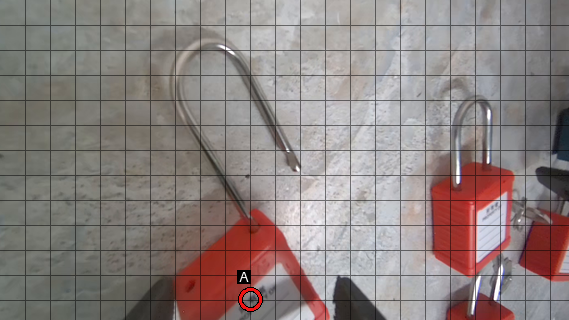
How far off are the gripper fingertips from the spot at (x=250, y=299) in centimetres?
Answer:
1.2 centimetres
